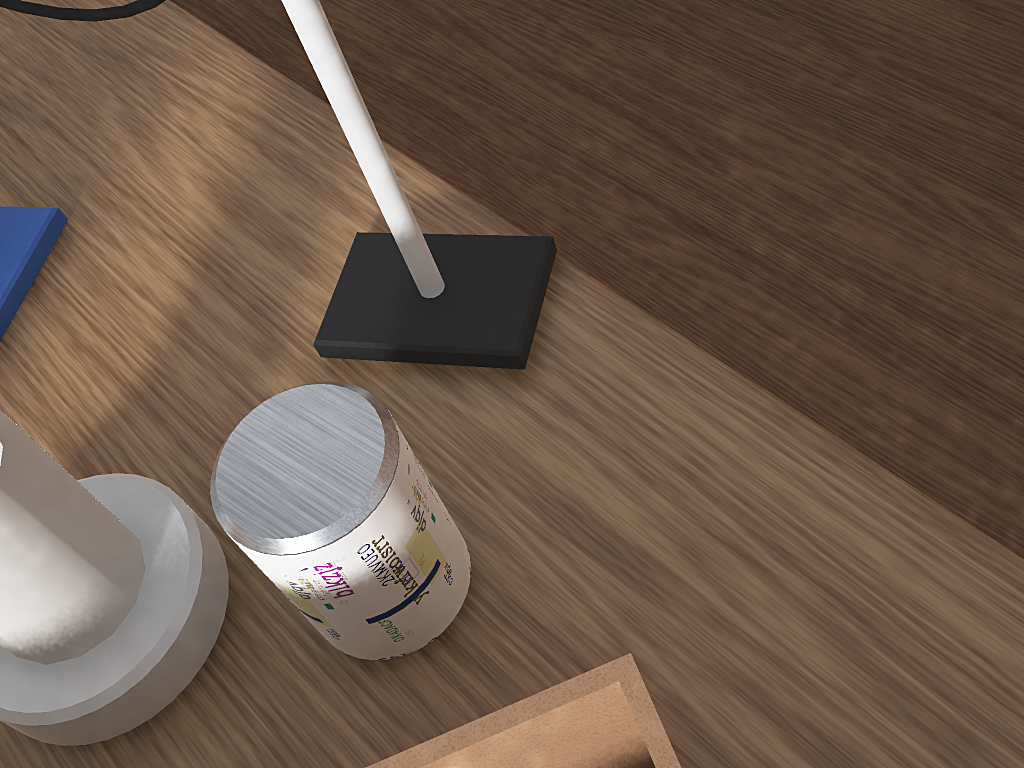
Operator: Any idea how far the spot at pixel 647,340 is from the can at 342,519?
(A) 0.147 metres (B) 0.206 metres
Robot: B
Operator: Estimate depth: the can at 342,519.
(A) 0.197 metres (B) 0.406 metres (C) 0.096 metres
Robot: B
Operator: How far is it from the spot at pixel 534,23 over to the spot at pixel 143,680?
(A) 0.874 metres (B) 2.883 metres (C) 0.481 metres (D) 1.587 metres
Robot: D
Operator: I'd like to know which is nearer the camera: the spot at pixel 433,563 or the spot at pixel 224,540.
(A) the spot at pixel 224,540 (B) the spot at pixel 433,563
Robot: B
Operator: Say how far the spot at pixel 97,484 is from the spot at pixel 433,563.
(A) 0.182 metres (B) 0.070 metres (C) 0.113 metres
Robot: A
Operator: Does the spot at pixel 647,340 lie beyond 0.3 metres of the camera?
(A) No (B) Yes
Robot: B
